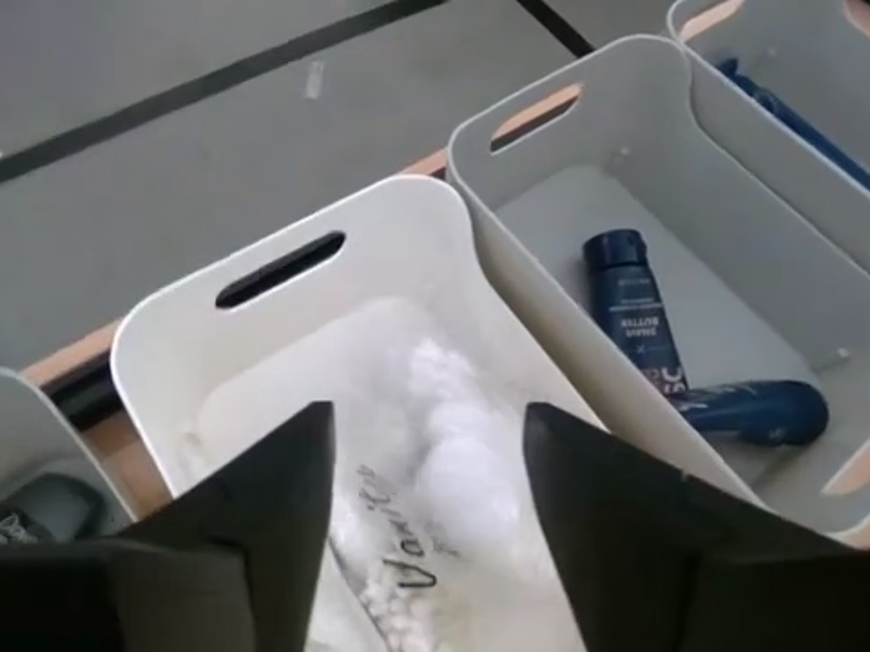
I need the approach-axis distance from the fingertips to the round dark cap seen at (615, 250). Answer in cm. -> 18.0 cm
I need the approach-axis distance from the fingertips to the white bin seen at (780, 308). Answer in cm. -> 17.6 cm
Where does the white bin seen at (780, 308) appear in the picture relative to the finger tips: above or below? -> Above
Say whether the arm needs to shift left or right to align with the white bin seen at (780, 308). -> Right
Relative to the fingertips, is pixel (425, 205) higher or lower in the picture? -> Higher
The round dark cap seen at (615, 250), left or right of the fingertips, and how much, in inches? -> Right: 4.0 in
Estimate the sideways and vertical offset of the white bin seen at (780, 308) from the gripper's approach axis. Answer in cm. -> Right: 18.5 cm, then down: 3.1 cm
